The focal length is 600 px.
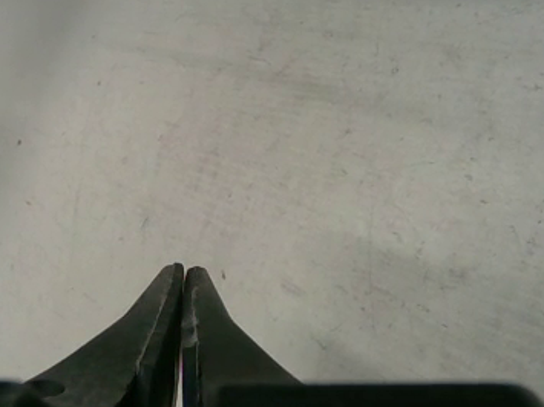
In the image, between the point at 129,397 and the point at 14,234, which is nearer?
the point at 129,397

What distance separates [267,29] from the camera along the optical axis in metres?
0.270

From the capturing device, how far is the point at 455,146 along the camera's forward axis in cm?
18.8

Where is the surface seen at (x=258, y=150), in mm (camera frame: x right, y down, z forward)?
(-6, -22, 249)

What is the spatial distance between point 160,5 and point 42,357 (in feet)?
0.692

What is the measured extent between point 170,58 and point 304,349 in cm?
18.4

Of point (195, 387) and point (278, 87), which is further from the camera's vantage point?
point (278, 87)

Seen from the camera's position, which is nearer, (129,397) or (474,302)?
(129,397)

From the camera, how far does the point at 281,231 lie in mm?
226

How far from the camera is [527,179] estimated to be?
0.170 meters

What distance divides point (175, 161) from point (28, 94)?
0.229 m

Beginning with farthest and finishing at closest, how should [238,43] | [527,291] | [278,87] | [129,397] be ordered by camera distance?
1. [238,43]
2. [278,87]
3. [527,291]
4. [129,397]

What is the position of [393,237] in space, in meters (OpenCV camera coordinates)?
(0.037, 0.011, 0.193)

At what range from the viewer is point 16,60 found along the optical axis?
1.631 ft

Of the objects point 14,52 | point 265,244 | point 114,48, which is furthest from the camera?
point 14,52

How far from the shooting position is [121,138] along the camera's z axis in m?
0.329

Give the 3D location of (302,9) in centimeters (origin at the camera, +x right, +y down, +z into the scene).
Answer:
(1.2, -8.2, 25.7)

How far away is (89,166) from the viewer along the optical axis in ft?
1.133

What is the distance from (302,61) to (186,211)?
8.2cm

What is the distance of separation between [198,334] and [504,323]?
0.318ft

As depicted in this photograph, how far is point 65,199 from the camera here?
35.5 centimetres

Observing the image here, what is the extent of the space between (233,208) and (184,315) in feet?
0.456

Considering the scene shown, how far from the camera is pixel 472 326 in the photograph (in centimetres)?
16.7
